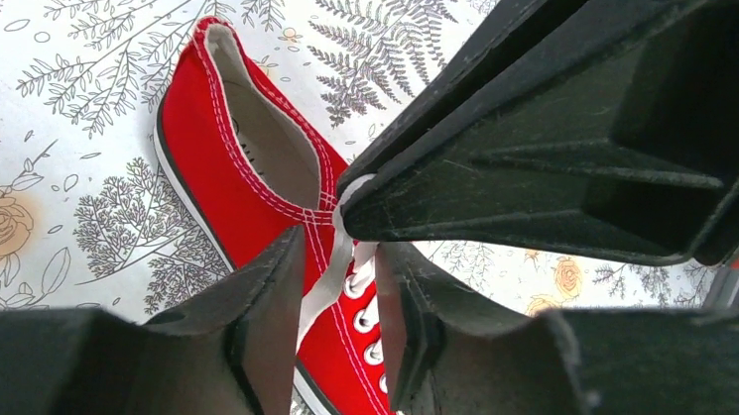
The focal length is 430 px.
how far do the fingers have to go forward to get to the red shoe
Measure in mm.
Answer: 39 millimeters.
How far should you strafe to line up with the red shoe, in mm?
Answer: About 37 millimeters left, I think.
